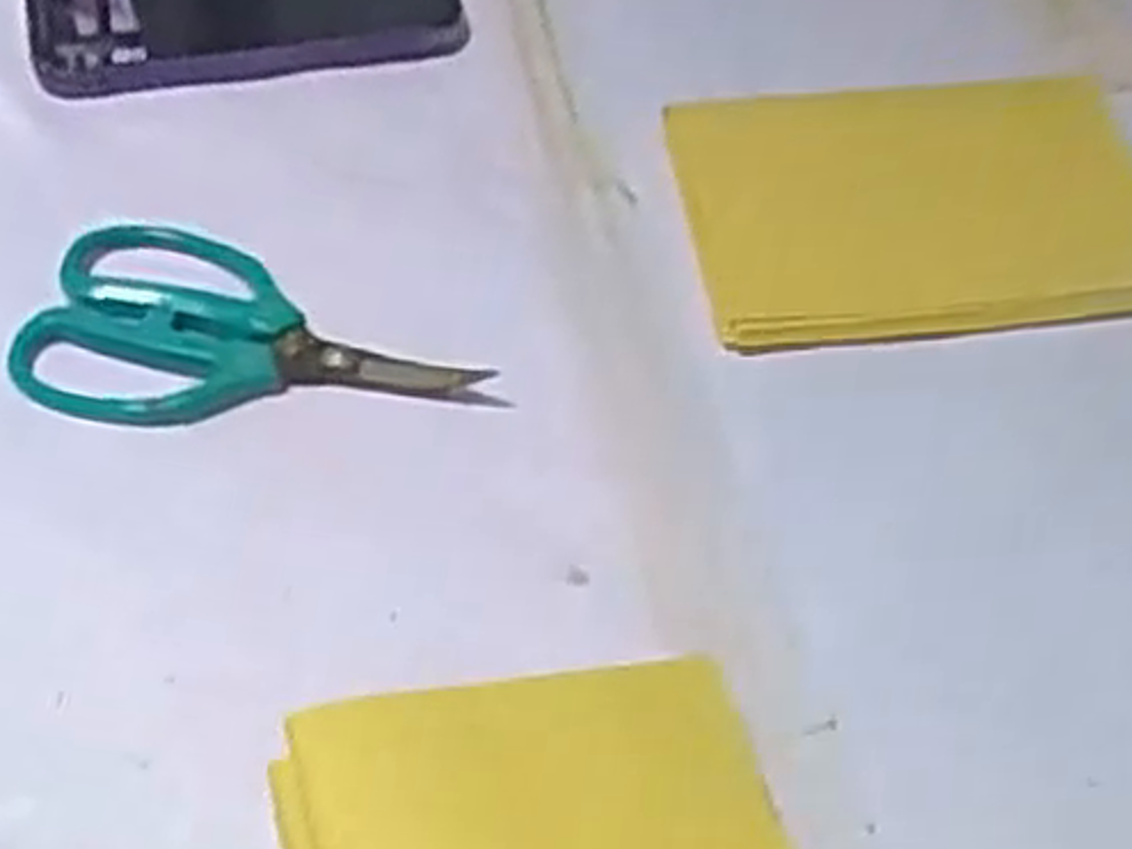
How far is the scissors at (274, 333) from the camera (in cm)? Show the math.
Edge pixels: (7, 367), (496, 370)
Physical span across the view ≈ 16.0 cm
Apparent span = √((496 - 7)² + (370 - 367)²) = 489 px
Focal length ≈ 1640 px
Distance from the camera = focal length × physical span / apparent span = 1640 × 16.0 / 489 = 53.7 cm
